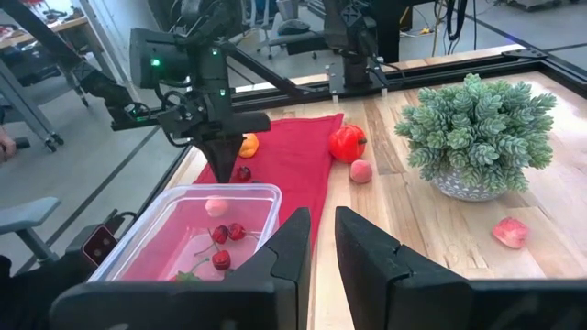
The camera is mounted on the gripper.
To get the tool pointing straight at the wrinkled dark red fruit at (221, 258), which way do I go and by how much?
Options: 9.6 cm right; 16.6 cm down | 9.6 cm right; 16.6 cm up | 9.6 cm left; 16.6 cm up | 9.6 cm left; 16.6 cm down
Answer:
9.6 cm left; 16.6 cm down
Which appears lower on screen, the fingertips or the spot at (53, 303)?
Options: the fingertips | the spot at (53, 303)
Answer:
the spot at (53, 303)
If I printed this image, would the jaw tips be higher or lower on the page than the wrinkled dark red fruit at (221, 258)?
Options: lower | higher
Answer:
higher
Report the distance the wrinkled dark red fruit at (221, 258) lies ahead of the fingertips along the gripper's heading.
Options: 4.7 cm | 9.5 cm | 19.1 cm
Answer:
19.1 cm
